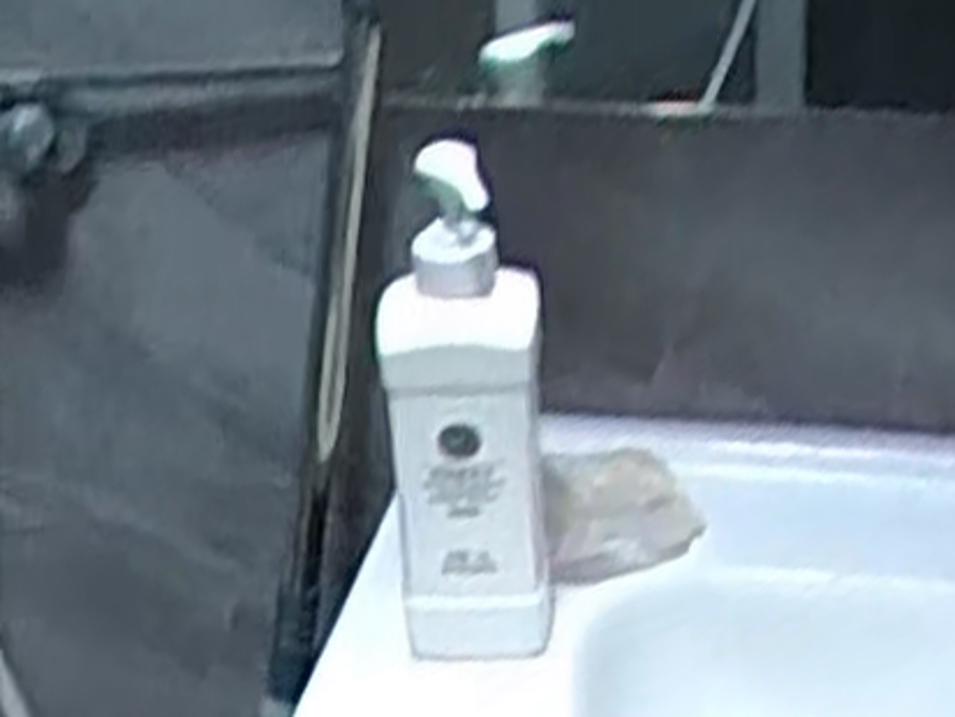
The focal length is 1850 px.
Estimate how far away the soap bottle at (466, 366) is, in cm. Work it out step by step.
Edge pixels: (449, 136), (472, 659)
True size ≈ 28.1 cm
Apparent size = √((472 − 449)² + (659 − 136)²) = 524 px
Distance = focal length × true size ÷ apparent size = 1850 × 28.1 ÷ 524 = 99.2 cm
